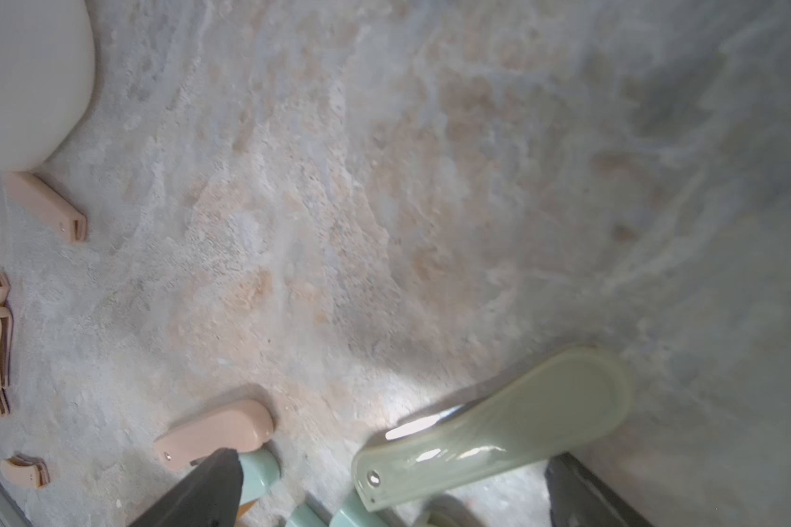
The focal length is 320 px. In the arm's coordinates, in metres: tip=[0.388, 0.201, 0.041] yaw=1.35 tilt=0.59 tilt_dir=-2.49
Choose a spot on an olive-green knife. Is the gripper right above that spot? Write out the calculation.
Olive-green knife: at (564, 403)
Spot straight below the gripper: (418, 426)
Gap right in the image ≈ 0.045 m
Gap up in the image ≈ 0.018 m
Image right, in the arm's axes = (cos(yaw), sin(yaw)) = (cos(1.35), sin(1.35)) = (0.219, 0.976)
Image up, in the arm's axes = (-sin(yaw), cos(yaw)) = (-0.976, 0.219)
Move = gap right × image right + gap up × image up = 0.045 × (0.219, 0.976) + 0.018 × (-0.976, 0.219) = (-0.008, 0.048) m
Target = tip + move = (0.388, 0.201) + (-0.008, 0.048) = (0.380, 0.249) m
Length of the move = √((-0.008)² + 0.048²) = 0.049 m
Lined up (within 0.02 m)? 0.049 ≥ 0.02, so no
